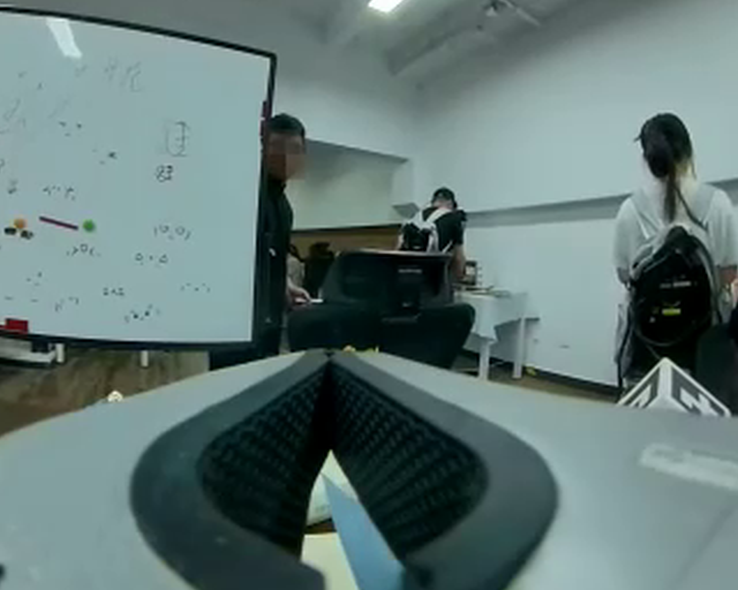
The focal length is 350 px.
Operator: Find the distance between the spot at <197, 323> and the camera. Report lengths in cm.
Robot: 88.3 centimeters
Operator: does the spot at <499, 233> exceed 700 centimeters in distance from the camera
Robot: no
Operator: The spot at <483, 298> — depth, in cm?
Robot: 261.2 centimeters
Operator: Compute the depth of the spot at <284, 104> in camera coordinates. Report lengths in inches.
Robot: 110.9 inches
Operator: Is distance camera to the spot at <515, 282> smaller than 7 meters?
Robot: yes
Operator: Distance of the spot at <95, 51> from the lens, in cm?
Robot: 59.6 centimeters
